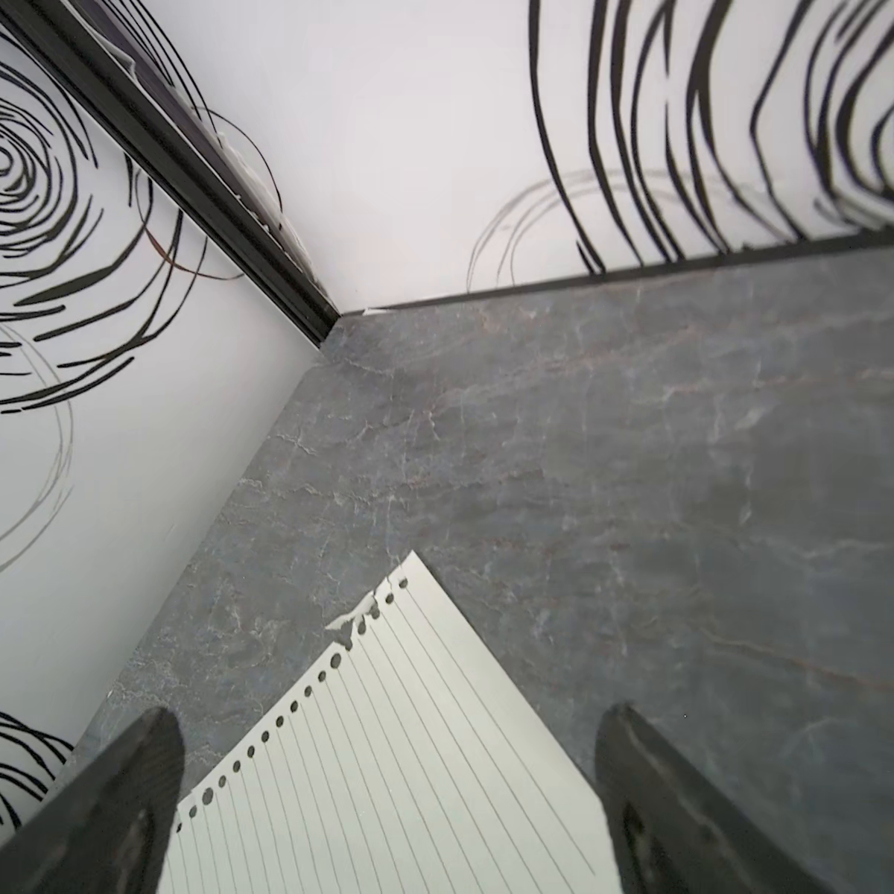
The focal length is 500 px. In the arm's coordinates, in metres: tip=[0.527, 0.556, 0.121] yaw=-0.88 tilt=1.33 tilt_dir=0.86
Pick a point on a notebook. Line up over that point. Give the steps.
Notebook: pixel (401, 780)
Where the gripper would land: (572, 834)
Offset right in the picture ≈ -0.061 m
Offset up in the picture ≈ 0.022 m
Picture right, in the arm's axes = (cos(yaw), sin(yaw)) = (cos(-0.88), sin(-0.88)) = (0.637, -0.771)
Picture up, in the arm's axes = (-sin(yaw), cos(yaw)) = (0.771, 0.637)
Move = offset right · picture right + offset up · picture up = -0.061 · (0.637, -0.771) + 0.022 · (0.771, 0.637) = (-0.022, 0.061) m
Goal = tip + move = (0.527, 0.556) + (-0.022, 0.061) = (0.505, 0.617) m
Distance to move = √((-0.022)² + 0.061²) = 0.065 m
Lined up before moving (within 0.02 m)? 0.065 ≥ 0.02, so no
